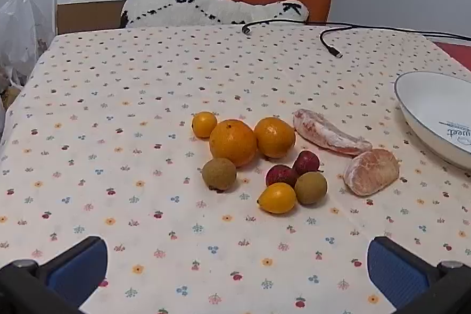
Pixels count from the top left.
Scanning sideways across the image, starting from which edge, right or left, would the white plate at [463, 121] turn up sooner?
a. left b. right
b. right
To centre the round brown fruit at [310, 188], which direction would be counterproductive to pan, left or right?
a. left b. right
a. left
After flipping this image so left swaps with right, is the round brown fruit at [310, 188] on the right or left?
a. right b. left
b. left
